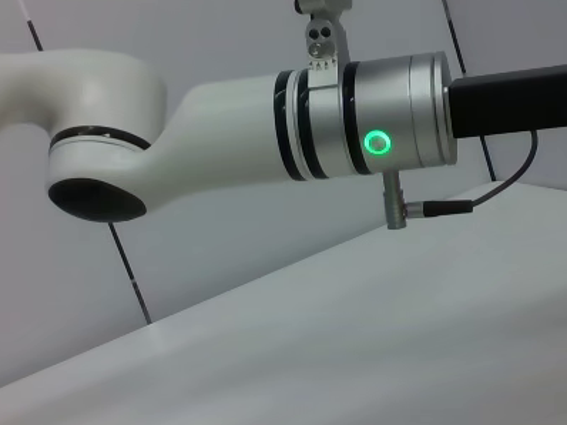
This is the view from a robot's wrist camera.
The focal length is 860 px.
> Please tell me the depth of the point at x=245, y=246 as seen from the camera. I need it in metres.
About 0.885 m.
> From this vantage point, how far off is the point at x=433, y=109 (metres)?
About 0.405 m.
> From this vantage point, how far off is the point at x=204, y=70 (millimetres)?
About 845 mm.
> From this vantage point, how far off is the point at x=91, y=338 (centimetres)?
About 85.6 cm.
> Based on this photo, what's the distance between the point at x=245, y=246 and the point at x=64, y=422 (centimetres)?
About 27.3 cm.
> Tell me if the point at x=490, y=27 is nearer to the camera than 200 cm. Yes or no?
Yes.
